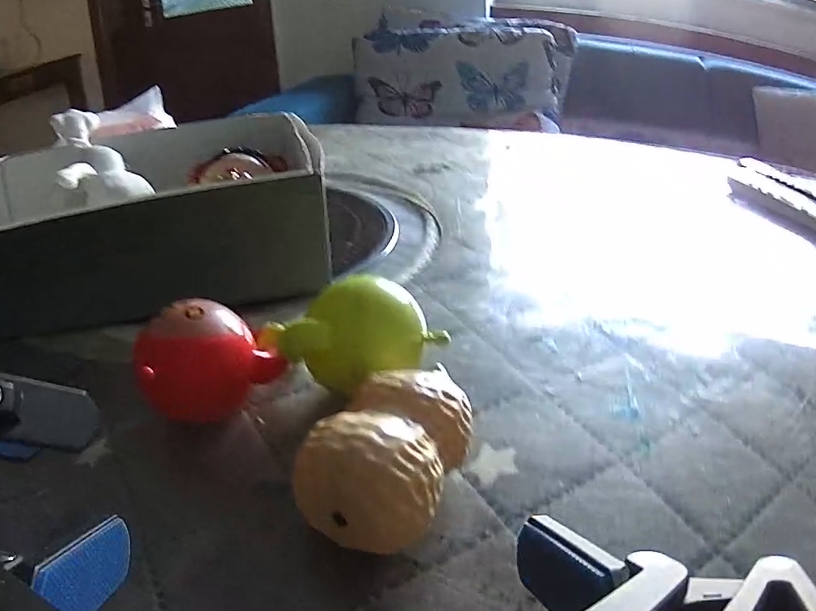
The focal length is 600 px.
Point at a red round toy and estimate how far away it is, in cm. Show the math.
Location: (199, 360)
Edges: (154, 318), (242, 406)
Size in the image = √((242 - 154)² + (406 - 318)²) = 124 px
Physical size ≈ 4.7 cm
Distance = focal length · physical size / size in the image = 600 · 4.7 / 124 = 22.7 cm
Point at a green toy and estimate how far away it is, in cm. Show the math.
Location: (365, 324)
Edges: (308, 369), (414, 299)
Size in the image = √((414 - 308)² + (369 - 299)²) = 127 px
Physical size ≈ 4.7 cm
Distance = focal length · physical size / size in the image = 600 · 4.7 / 127 = 22.2 cm
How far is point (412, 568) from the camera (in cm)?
17.6
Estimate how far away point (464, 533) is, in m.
0.18
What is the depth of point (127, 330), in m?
0.31
